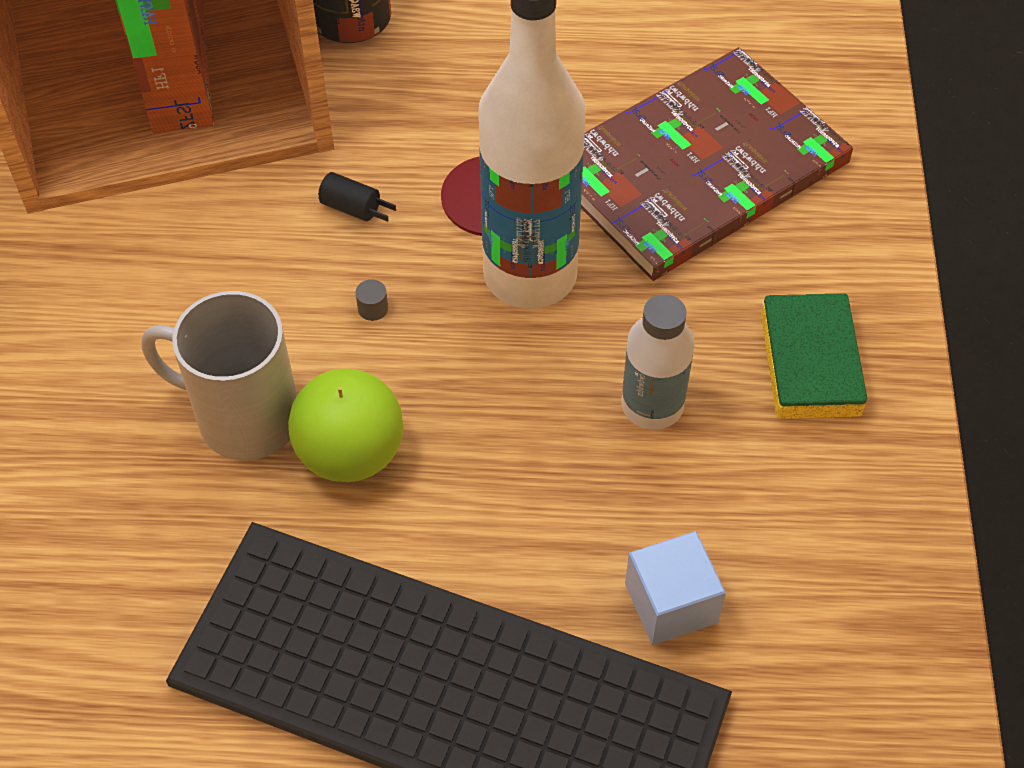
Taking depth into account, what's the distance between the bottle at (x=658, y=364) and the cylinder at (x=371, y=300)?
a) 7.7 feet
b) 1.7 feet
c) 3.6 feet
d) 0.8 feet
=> d
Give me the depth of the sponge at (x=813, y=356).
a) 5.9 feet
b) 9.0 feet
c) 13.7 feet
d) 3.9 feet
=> d
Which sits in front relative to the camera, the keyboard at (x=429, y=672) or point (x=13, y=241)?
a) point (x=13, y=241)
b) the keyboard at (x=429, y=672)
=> b
